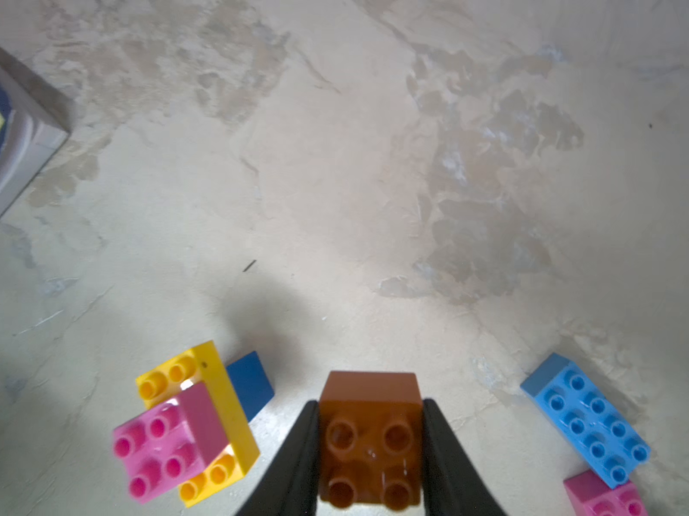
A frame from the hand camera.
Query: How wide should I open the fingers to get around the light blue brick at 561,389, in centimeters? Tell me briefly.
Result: Approximately 3.1 centimetres.
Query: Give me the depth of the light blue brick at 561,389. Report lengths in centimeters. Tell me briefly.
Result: About 17.2 centimetres.
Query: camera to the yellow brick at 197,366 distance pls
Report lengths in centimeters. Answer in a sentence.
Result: Its depth is about 14.4 centimetres.
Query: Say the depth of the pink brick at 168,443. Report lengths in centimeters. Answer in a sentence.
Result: It's 12.7 centimetres away.
